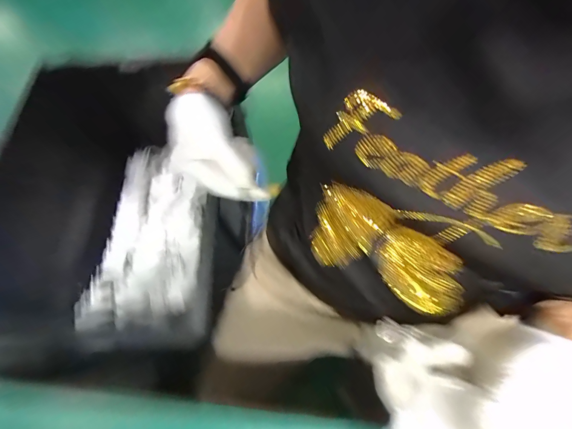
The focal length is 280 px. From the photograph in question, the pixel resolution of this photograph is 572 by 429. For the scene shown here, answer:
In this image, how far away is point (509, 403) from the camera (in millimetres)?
154

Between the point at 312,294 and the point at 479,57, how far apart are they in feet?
1.195

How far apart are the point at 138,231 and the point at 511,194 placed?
784 mm

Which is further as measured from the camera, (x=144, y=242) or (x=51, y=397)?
(x=144, y=242)

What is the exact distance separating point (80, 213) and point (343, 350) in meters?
0.724

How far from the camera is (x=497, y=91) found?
0.473ft

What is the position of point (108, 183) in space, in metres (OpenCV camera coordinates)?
(-0.477, -0.082, 0.760)

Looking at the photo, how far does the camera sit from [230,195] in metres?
0.296

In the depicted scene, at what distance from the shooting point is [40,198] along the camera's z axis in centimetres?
64.1

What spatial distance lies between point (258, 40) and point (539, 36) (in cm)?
28.7

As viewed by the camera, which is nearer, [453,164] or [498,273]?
[453,164]

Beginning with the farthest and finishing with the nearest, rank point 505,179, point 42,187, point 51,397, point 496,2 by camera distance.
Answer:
point 42,187, point 51,397, point 505,179, point 496,2

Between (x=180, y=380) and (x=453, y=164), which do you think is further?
(x=180, y=380)

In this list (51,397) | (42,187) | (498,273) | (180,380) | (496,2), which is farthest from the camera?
(42,187)

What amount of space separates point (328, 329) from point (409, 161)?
0.332 metres

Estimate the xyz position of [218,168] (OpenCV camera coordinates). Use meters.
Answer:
(-0.070, -0.047, 0.294)

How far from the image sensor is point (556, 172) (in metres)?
0.151

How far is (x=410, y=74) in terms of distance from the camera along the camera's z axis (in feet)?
0.541

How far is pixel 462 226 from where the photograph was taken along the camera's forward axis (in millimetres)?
182

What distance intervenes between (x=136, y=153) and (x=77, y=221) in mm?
230

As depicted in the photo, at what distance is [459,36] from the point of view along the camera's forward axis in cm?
14.5

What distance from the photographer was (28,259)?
67.0 cm

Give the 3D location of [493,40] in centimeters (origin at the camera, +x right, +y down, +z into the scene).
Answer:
(10.0, -8.4, 13.7)
